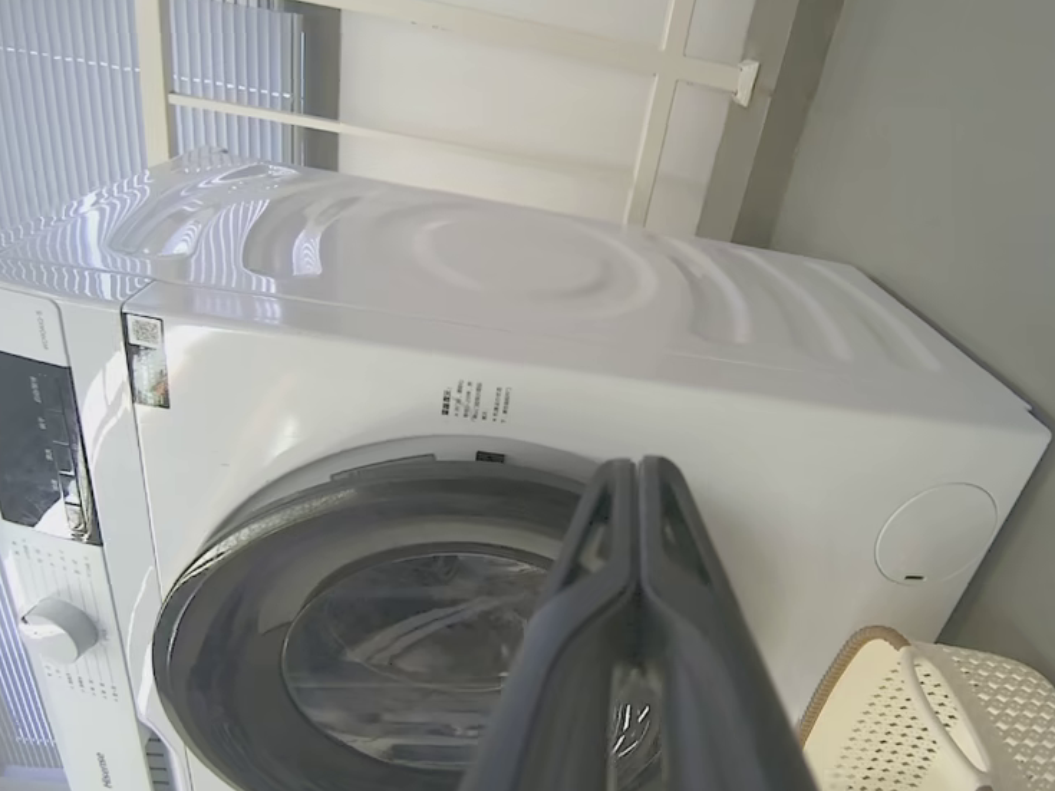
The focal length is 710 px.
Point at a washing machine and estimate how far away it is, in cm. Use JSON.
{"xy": [312, 371], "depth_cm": 44.2}
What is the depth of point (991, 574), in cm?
62.1
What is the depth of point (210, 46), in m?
1.06
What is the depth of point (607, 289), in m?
0.55
